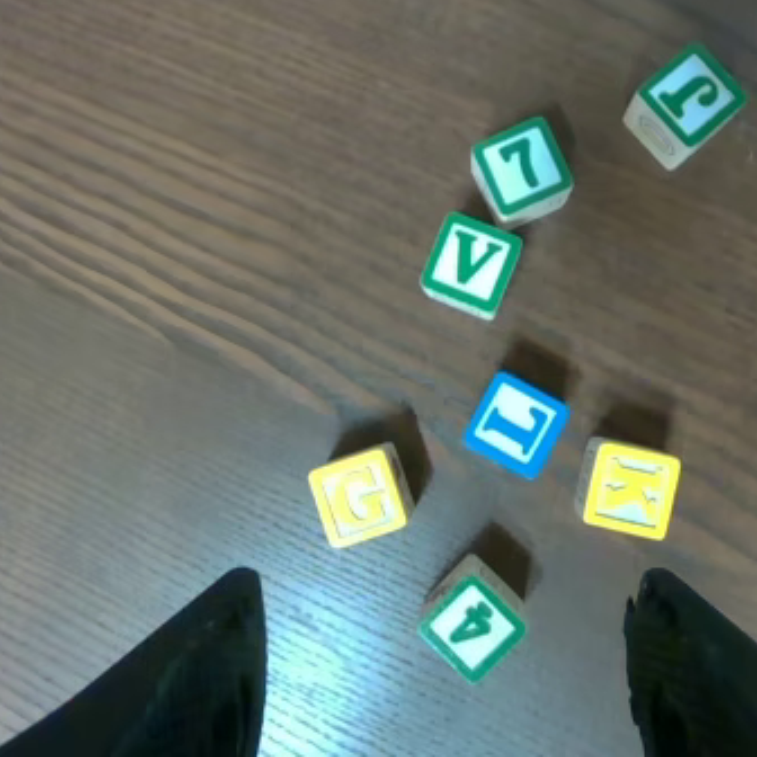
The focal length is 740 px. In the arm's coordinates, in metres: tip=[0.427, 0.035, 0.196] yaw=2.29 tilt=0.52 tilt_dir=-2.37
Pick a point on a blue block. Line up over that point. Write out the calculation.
Blue block: pixel (512, 433)
Spot straight below the gripper: (454, 470)
Gap right in the image ~ 0.021 m
Gap up in the image ~ 0.016 m
Image right, in the arm's axes = (cos(yaw), sin(yaw)) = (cos(2.29), sin(2.29)) = (-0.659, 0.752)
Image up, in the arm's axes = (-sin(yaw), cos(yaw)) = (-0.752, -0.659)
Move = gap right * image right + gap up * image up = 0.021 * (-0.659, 0.752) + 0.016 * (-0.752, -0.659) = (-0.026, 0.005) m
Target = tip + move = (0.427, 0.035) + (-0.026, 0.005) = (0.401, 0.040) m
Distance to move = sqrt((-0.026)**2 + 0.005**2) = 0.026 m
Lined up before moving (within 0.02 m)? 0.026 >= 0.02, so no
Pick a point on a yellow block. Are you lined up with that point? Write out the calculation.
Yellow block: pixel (357, 485)
Spot straight below the gripper: (454, 470)
Gap right in the image ~ -0.035 m
Gap up in the image ~ -0.004 m
Image right, in the arm's axes = (cos(yaw), sin(yaw)) = (cos(2.29), sin(2.29)) = (-0.659, 0.752)
Image up, in the arm's axes = (-sin(yaw), cos(yaw)) = (-0.752, -0.659)
Move = gap right * image right + gap up * image up = -0.035 * (-0.659, 0.752) + (-0.004) * (-0.752, -0.659) = (0.026, -0.024) m
Target = tip + move = (0.427, 0.035) + (0.026, -0.024) = (0.453, 0.011) m
Distance to move = sqrt(0.026**2 + (-0.024)**2) = 0.035 m
Lined up (within 0.02 m)? 0.035 >= 0.02, so no
